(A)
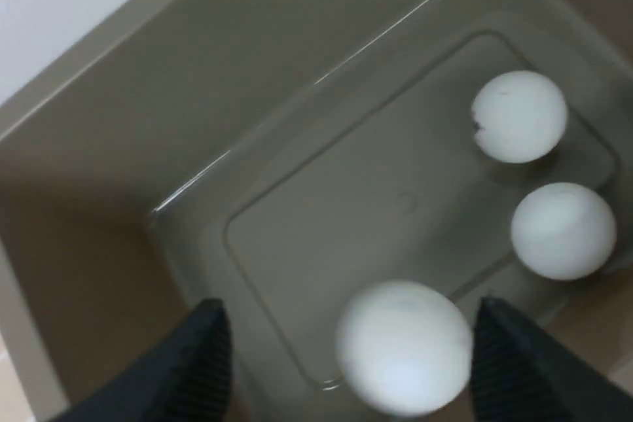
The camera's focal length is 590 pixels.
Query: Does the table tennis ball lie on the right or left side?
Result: Right
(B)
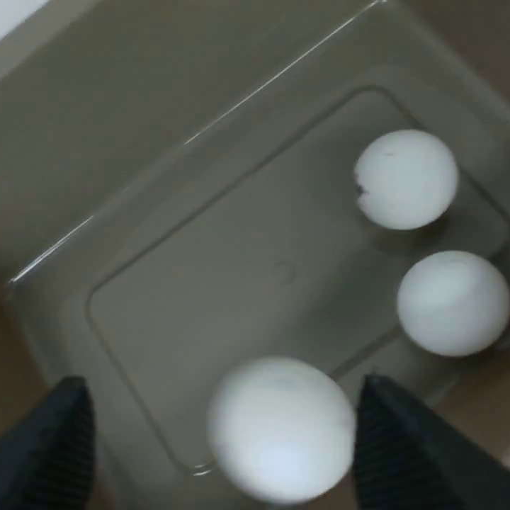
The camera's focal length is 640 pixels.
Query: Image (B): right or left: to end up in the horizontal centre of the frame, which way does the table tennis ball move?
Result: Left
